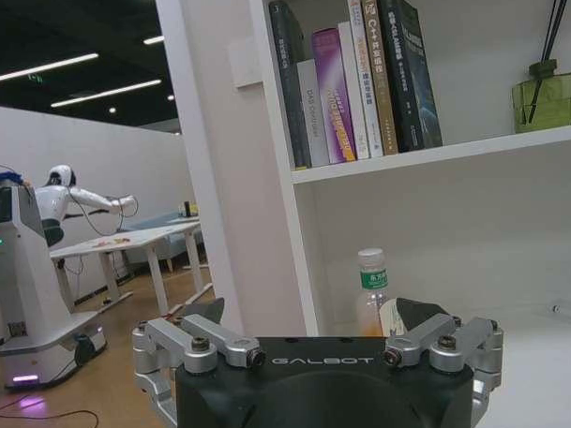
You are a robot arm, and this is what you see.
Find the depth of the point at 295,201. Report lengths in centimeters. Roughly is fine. 54 cm
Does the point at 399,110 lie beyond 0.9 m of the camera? No
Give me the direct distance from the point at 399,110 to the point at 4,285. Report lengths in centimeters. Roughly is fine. 272 cm
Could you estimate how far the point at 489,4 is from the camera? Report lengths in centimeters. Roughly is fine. 67 cm
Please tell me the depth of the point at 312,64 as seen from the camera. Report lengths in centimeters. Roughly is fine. 58 cm
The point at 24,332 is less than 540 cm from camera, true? Yes
